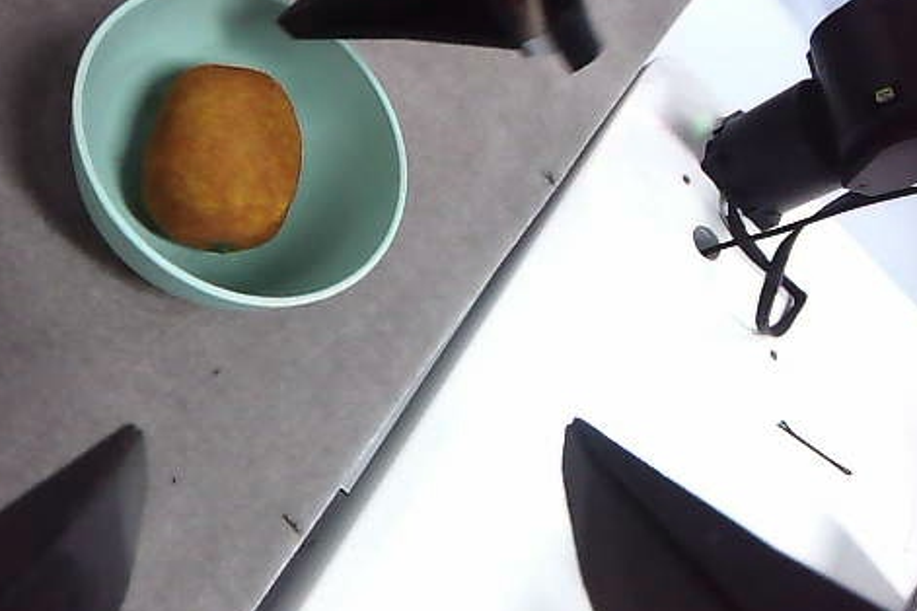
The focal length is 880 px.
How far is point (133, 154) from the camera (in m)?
0.33
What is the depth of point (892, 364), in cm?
53.7
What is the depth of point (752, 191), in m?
0.49
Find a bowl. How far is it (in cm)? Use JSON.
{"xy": [180, 24], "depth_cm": 32.3}
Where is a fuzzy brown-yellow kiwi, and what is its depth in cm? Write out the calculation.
Location: (222, 154)
Edge pixels: (221, 65), (221, 250)
Apparent span = 250 - 65 = 185 px
Physical span ≈ 6.7 cm
Distance = focal length × physical span / apparent span = 880 × 6.7 / 185 = 31.9 cm
